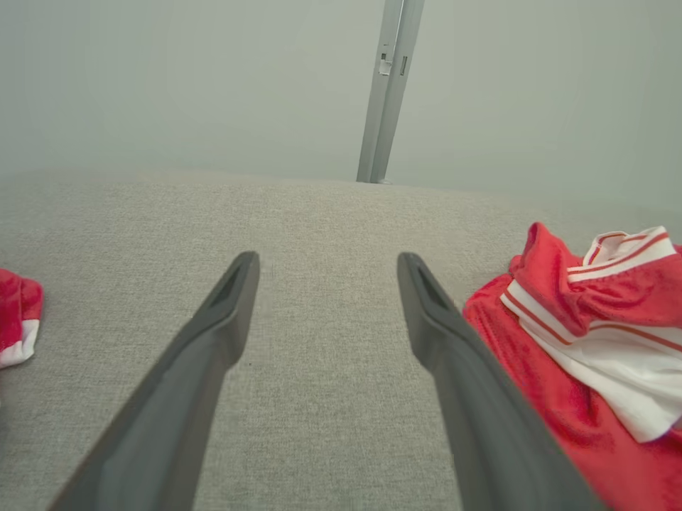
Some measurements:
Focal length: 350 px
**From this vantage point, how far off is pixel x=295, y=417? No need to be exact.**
184 millimeters or so.

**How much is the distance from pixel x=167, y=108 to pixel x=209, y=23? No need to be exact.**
Looks like 169 millimeters.

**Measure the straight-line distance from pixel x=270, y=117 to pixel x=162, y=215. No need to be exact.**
It comes to 408 millimeters.

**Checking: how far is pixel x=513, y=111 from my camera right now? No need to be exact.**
It's about 656 millimeters away.

